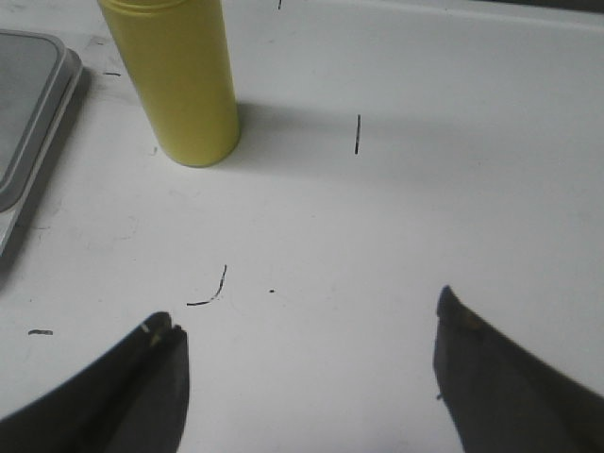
The scale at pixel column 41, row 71 and the bottle, which one is more close to the robot fingers?
Answer: the bottle
